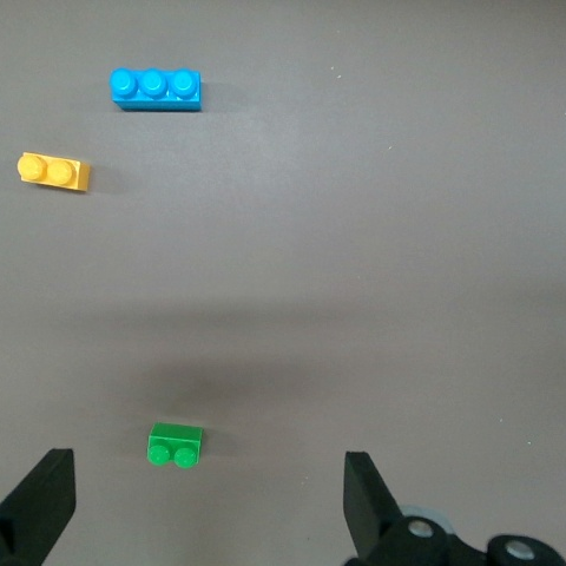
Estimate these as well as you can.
claw tip to the green brick distance (cm): 42.1
the block seen at x=155, y=89 offset from gripper (L/R) (cm; positive means right): -7.9
the block seen at x=155, y=89 forward offset from the jaw tips along the gripper's pointing direction (cm): 32.8
